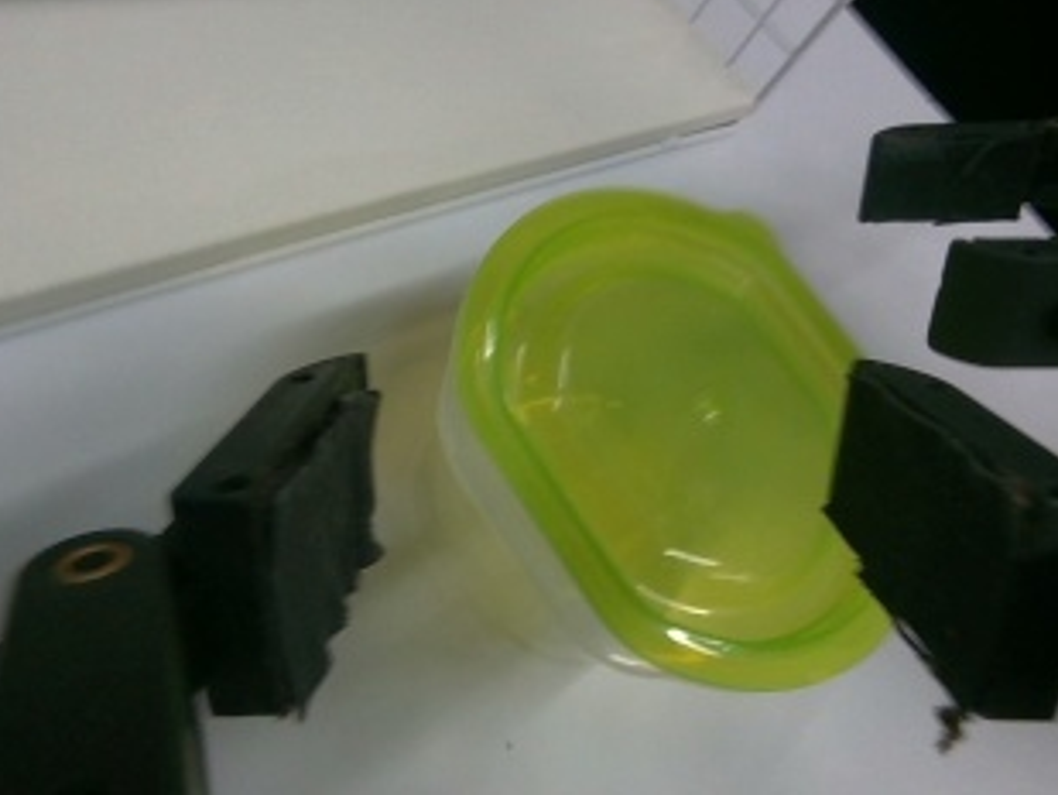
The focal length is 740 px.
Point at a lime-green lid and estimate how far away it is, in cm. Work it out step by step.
Location: (652, 351)
Endpoints: (531, 213), (855, 659)
Apparent size = √((855 − 531)² + (659 − 213)²) = 551 px
Physical size ≈ 10.0 cm
Distance from the camera = focal length × physical size ÷ apparent size = 740 × 10.0 ÷ 551 = 13.4 cm
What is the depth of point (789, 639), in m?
0.13
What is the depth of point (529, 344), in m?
0.14
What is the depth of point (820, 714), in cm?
19.4
